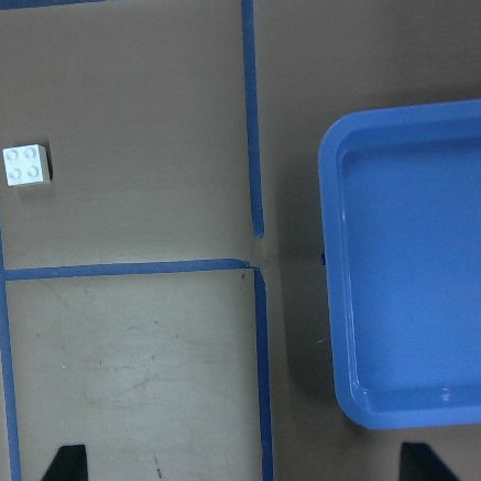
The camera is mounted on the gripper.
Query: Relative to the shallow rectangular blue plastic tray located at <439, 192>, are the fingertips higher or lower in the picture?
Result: Lower
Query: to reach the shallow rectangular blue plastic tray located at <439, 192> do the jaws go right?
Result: Yes
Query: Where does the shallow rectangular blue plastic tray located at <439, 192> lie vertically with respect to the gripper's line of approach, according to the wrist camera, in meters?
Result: Up 0.089m
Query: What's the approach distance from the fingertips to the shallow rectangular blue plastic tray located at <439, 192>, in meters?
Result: 0.298m
